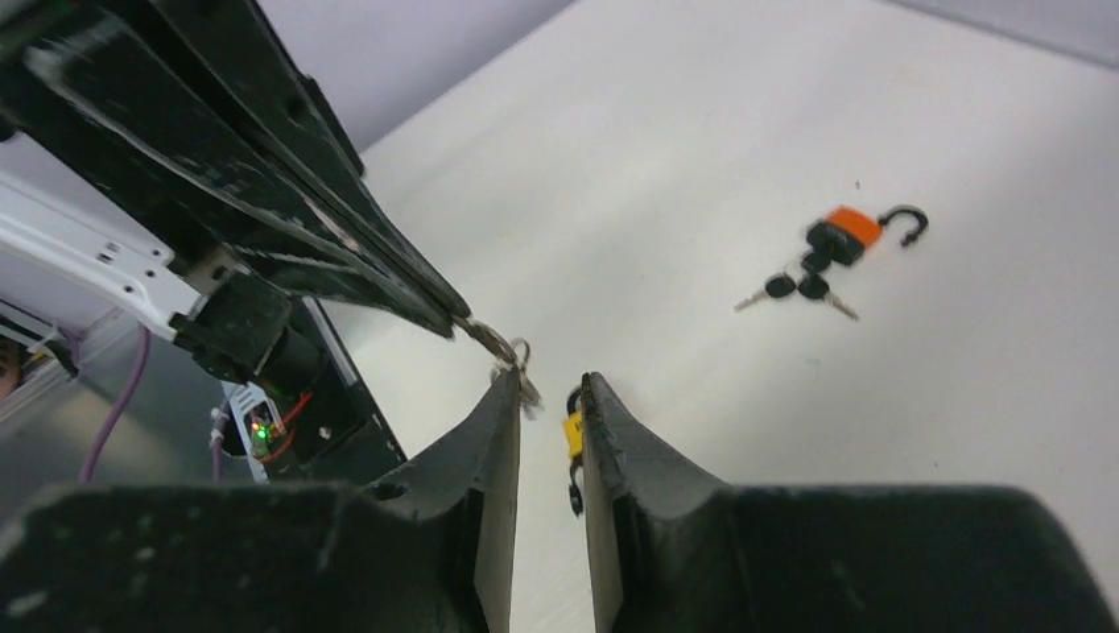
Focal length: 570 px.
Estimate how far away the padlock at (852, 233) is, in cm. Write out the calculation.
Physical size: about 9.9 cm
Opposite edges: (812, 247), (920, 210)
Apparent size = sqrt((920 - 812)^2 + (247 - 210)^2) = 114 px
Depth = focal length * physical size / apparent size = 570 * 9.9 / 114 = 49.5 cm
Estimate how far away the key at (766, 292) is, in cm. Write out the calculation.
Physical size: about 5.5 cm
Opposite edges: (735, 309), (794, 279)
Apparent size = sqrt((794 - 735)^2 + (309 - 279)^2) = 66 px
Depth = focal length * physical size / apparent size = 570 * 5.5 / 66 = 47.5 cm
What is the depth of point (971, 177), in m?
0.489
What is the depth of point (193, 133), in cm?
14.8
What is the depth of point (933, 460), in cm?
38.5
